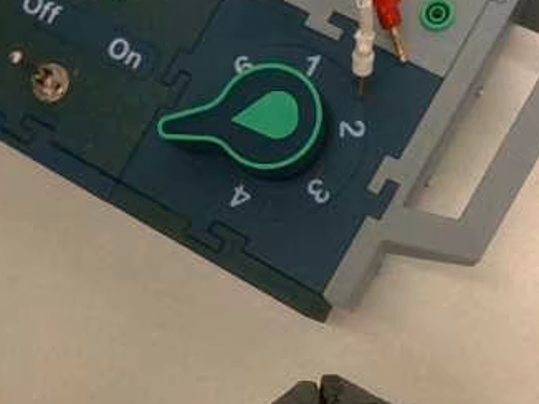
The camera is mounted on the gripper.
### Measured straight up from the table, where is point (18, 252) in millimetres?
Measured up from the table, point (18, 252) is at 0mm.

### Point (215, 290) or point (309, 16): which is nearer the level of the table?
The one that's lower is point (215, 290).

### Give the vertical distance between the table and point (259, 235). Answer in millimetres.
Relative to the table, the height of point (259, 235) is 88mm.

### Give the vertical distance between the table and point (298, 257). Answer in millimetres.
Relative to the table, the height of point (298, 257) is 88mm.

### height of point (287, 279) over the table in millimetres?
Relative to the table, the height of point (287, 279) is 88mm.

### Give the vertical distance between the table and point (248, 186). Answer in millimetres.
Measured up from the table, point (248, 186) is at 88mm.

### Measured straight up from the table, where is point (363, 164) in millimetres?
Relative to the table, the height of point (363, 164) is 88mm.

